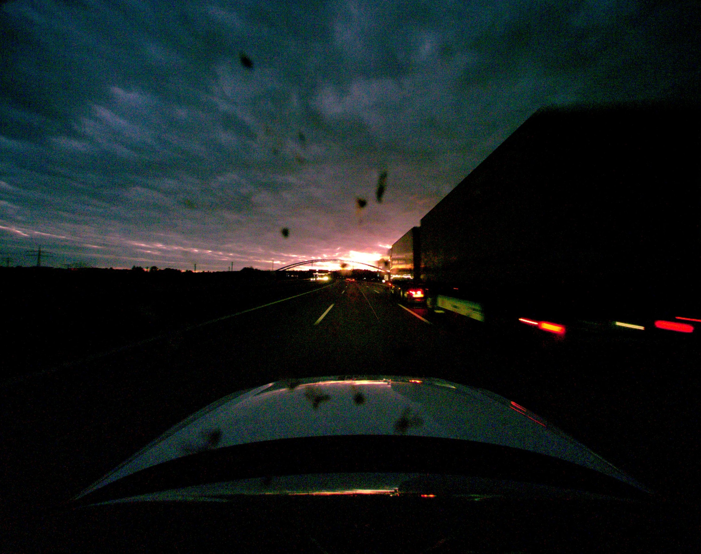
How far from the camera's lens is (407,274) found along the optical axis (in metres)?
14.2

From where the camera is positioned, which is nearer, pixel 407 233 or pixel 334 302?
pixel 407 233

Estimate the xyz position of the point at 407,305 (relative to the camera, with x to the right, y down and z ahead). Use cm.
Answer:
(273, 157, 1385)

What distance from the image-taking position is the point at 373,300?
17080 mm

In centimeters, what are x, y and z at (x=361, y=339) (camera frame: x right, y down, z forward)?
(14, 156, 642)

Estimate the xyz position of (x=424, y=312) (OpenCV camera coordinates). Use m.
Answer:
(2.92, 1.55, 11.04)

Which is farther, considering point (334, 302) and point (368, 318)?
point (334, 302)

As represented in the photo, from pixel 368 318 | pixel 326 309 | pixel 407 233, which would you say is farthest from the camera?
pixel 407 233

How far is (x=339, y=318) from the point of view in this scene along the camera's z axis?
9.76 metres

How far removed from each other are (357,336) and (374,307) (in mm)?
6306

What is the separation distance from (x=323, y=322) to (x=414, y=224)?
6.37 meters

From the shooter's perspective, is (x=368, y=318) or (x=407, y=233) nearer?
(x=368, y=318)

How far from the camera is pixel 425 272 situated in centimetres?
1179

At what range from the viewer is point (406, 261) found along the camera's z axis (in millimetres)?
14412

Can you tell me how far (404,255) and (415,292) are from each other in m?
3.33

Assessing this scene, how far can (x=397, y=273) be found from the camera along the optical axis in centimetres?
1773

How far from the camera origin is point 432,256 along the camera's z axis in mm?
9557

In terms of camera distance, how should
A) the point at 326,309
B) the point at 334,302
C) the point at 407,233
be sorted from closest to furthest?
the point at 326,309 → the point at 407,233 → the point at 334,302

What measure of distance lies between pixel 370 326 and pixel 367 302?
7.60 metres

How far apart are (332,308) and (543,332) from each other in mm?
10144

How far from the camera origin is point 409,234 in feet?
44.4

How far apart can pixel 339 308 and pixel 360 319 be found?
3.79 m

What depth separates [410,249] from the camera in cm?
1343
